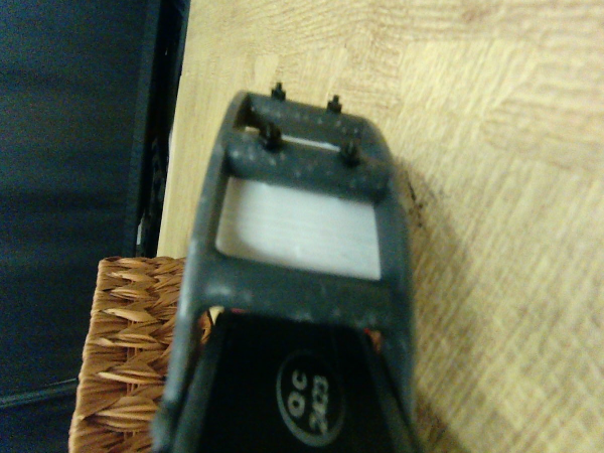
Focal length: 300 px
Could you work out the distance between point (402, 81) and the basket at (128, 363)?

I get 19.8 cm.

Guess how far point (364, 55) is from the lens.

Close to 9.4 cm.

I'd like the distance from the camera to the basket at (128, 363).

That's 17.2 cm.

